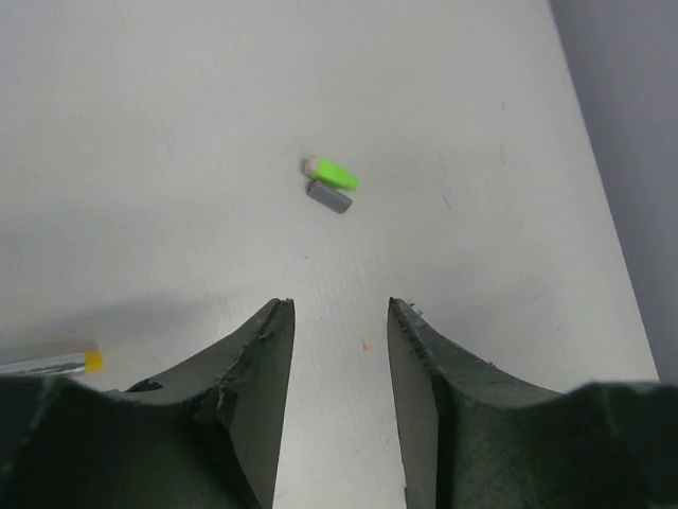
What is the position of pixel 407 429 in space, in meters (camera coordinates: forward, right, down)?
(0.100, 0.016, 0.041)

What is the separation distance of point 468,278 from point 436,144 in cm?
12.1

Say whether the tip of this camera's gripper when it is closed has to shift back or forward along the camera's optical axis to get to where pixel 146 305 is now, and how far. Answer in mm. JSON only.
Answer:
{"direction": "forward", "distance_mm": 74}

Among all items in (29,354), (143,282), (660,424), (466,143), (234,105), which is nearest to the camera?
(660,424)

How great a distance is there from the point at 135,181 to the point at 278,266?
96 millimetres

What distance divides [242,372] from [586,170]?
54.5 centimetres

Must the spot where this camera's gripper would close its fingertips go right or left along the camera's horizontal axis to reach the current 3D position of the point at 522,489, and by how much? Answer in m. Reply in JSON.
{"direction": "right", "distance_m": 0.019}

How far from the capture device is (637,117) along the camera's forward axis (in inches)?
19.92

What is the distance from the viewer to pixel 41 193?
0.676 ft

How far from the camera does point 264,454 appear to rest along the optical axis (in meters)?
0.096

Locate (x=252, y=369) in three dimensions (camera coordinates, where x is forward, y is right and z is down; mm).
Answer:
(85, -18, 23)

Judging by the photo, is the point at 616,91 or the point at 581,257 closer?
the point at 581,257

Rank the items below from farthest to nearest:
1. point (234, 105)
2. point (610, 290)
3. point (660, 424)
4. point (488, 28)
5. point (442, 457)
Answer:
point (610, 290)
point (488, 28)
point (234, 105)
point (442, 457)
point (660, 424)

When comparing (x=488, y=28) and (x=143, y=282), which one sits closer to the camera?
(x=143, y=282)

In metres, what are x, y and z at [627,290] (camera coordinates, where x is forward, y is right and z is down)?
(0.512, 0.359, 0.039)

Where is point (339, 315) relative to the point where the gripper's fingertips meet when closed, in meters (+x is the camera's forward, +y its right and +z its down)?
(0.137, 0.000, 0.021)

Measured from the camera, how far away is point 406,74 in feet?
1.180

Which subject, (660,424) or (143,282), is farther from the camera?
(143,282)

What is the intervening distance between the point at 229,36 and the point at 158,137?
91 mm

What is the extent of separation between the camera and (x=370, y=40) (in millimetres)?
344

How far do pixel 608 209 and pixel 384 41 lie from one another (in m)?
0.364

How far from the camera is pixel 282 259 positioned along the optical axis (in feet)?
0.886

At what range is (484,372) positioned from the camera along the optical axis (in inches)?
3.23

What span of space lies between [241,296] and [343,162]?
0.127 meters

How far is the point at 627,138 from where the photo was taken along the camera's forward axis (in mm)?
518

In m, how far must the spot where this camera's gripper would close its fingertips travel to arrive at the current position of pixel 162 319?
0.125

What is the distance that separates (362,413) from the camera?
284 mm
